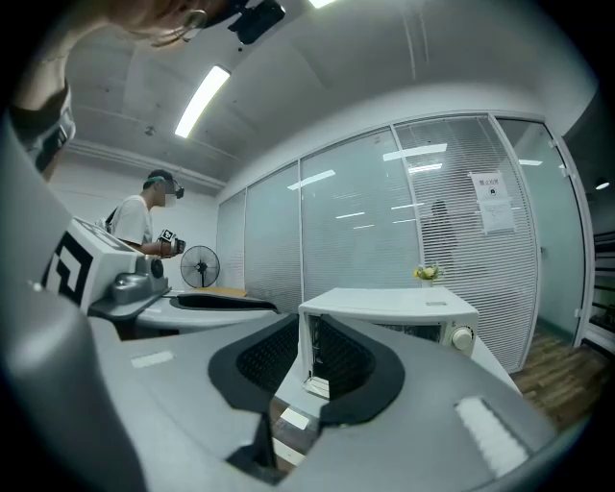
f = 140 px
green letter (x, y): No green letter in this image.
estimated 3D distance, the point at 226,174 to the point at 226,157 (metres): 0.4
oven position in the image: 404,309
